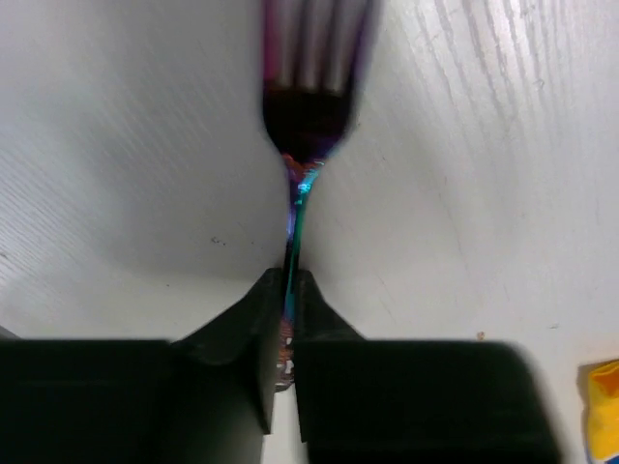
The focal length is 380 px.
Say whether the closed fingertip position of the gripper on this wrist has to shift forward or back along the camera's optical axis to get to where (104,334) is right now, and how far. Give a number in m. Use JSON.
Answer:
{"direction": "forward", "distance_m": 0.037}

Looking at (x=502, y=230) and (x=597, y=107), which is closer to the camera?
(x=597, y=107)

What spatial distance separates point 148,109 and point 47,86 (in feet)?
0.09

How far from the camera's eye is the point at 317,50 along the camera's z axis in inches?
3.72

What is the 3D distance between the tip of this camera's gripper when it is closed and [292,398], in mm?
99

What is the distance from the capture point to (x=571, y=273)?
5.46 inches

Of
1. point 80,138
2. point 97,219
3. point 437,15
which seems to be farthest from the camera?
point 97,219

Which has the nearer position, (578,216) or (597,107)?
(597,107)

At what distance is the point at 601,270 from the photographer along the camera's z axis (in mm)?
136

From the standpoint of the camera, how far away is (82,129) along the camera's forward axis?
114mm

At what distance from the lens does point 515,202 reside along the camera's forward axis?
120mm

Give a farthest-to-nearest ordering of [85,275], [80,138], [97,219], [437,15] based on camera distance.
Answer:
[85,275]
[97,219]
[80,138]
[437,15]

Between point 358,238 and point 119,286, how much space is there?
10.3 centimetres

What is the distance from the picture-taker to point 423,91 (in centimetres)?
10.0

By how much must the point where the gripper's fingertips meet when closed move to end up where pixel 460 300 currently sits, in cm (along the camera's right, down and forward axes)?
(6.9, 0.9, 0.2)

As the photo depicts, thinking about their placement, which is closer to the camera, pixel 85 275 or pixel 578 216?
pixel 578 216

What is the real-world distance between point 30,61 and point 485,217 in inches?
5.61

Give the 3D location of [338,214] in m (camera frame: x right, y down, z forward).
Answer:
(0.012, -0.007, 0.129)

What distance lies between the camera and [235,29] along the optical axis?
9.4cm

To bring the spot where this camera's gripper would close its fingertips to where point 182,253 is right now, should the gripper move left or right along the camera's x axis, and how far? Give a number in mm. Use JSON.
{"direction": "left", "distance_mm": 41}

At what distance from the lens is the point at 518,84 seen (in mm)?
97

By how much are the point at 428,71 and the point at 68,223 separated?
0.435ft

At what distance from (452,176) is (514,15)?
0.04 metres

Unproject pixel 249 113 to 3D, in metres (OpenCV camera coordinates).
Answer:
(-0.015, -0.035, 0.107)

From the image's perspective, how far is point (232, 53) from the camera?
9.7 centimetres

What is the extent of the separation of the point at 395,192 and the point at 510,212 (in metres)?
0.04

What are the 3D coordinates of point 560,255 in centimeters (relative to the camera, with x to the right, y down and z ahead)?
(9.2, 0.7, 13.3)
